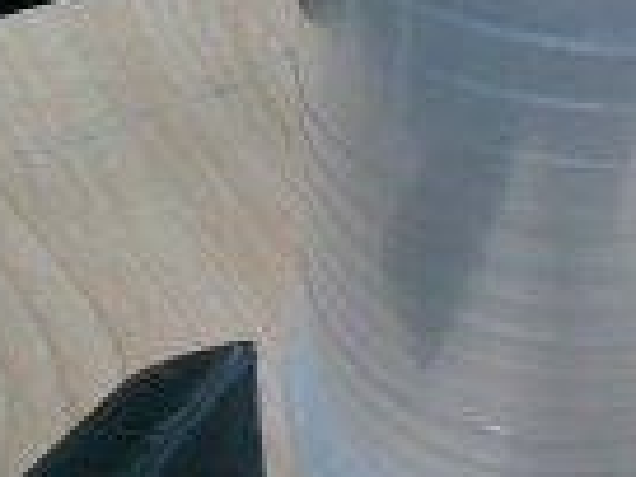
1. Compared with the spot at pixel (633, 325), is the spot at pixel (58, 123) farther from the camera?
Yep
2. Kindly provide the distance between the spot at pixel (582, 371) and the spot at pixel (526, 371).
0.5 cm
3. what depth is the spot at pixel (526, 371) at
8.9 cm
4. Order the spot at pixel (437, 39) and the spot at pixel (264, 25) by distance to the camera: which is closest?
The spot at pixel (437, 39)
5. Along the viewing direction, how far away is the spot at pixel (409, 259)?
9.0 cm
